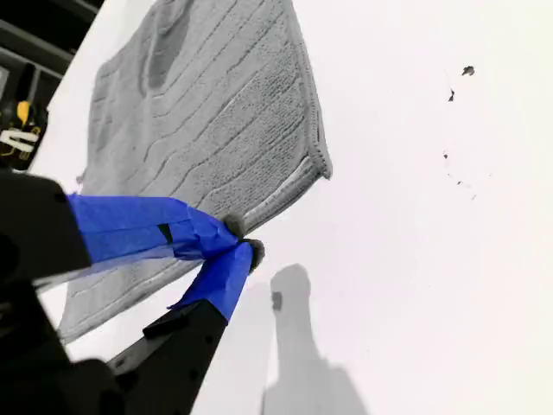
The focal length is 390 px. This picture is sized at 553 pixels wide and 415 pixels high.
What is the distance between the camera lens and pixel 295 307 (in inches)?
5.77

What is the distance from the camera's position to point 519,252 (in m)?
0.10

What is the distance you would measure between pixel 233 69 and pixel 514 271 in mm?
180

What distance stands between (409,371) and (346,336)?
0.02 m

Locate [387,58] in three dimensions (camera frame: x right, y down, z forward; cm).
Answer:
(4.1, -5.6, 14.8)

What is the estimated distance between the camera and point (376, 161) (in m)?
0.14

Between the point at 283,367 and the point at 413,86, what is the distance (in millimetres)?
110

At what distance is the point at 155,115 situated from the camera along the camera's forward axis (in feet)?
0.94

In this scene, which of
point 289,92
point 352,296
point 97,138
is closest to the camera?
point 352,296

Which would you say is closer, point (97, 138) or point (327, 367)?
point (327, 367)

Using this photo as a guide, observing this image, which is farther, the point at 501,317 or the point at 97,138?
the point at 97,138

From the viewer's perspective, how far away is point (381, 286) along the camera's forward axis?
12.5 cm

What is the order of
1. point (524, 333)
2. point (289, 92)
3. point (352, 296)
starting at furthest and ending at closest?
point (289, 92)
point (352, 296)
point (524, 333)

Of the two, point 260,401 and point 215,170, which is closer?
point 260,401

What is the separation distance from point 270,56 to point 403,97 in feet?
0.30

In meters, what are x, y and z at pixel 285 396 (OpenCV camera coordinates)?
(0.002, 0.067, 0.139)

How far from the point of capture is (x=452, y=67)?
0.423 feet

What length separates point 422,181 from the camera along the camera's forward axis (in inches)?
4.93

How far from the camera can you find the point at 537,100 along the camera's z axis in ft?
0.35

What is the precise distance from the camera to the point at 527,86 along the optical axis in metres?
0.11

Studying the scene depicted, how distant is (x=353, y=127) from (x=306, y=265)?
0.06 meters

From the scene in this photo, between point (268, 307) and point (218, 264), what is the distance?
49 mm

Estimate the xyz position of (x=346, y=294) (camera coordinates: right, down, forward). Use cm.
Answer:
(2.3, 3.0, 13.3)
